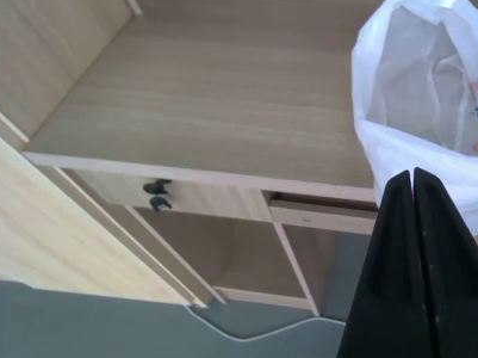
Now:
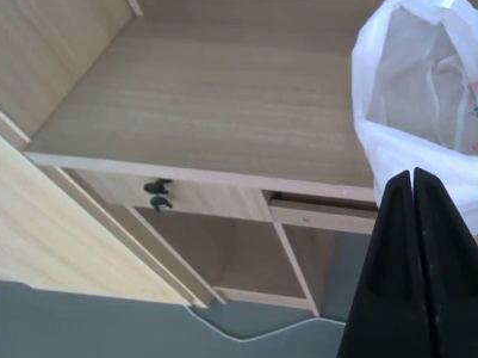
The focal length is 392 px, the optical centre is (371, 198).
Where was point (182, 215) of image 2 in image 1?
[182, 215]
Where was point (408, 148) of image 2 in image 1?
[408, 148]
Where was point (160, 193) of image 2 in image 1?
[159, 194]
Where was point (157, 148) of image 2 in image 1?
[157, 148]
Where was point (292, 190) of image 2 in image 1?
[292, 190]
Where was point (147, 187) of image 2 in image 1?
[146, 188]
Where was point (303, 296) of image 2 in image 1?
[303, 296]
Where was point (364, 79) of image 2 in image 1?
[364, 79]
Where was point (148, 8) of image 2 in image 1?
[147, 8]
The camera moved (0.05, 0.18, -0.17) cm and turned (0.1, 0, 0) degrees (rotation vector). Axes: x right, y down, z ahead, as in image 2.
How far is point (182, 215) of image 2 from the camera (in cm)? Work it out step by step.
In image 1: (182, 215)
Lens distortion: small
With the camera's turn undone = (182, 215) rotated by (-0.1, 0, 0) degrees = (182, 216)
Disparity in y = 216 − 215 = 1 px, too small to triangulate
Estimated depth ≈ 83.1 cm
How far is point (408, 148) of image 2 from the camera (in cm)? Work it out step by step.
In image 1: (408, 148)
Lens distortion: small
With the camera's turn undone = (408, 148) rotated by (-0.1, 0, 0) degrees = (408, 149)
Disparity in y = 149 − 148 = 1 px, too small to triangulate
Estimated depth ≈ 41.1 cm
